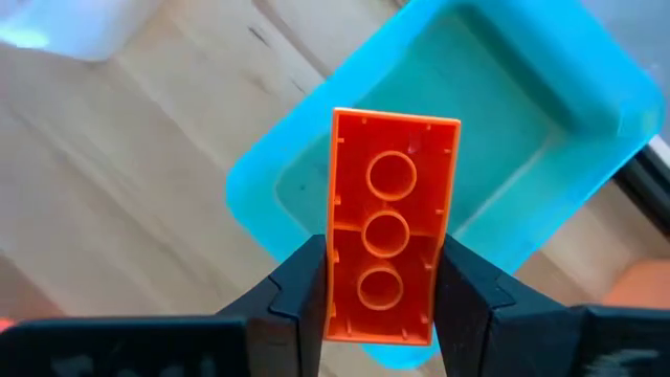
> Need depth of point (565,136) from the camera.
approximately 0.218 m
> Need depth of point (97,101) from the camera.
approximately 0.212 m
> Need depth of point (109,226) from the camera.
approximately 0.214 m
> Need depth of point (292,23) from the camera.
approximately 0.218 m
